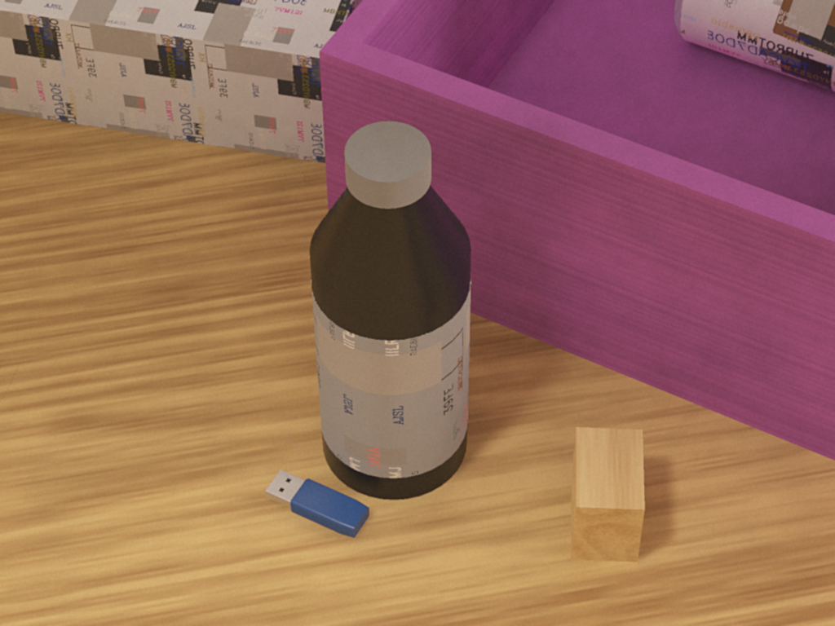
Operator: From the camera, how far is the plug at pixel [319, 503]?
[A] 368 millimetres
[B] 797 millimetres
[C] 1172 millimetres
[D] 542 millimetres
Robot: B
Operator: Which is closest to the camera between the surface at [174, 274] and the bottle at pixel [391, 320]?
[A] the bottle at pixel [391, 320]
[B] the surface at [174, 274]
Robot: A
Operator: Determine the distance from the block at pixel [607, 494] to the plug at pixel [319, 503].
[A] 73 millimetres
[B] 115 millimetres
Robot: B
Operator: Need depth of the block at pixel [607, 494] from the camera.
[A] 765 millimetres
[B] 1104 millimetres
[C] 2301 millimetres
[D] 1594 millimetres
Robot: A
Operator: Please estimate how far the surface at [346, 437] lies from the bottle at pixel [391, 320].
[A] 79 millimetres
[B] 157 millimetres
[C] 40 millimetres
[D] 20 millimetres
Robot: A
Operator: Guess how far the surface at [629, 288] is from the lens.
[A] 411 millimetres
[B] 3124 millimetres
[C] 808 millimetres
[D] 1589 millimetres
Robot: C
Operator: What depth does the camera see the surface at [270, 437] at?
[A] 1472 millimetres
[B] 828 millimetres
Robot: B
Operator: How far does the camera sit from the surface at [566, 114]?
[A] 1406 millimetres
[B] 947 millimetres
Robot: B
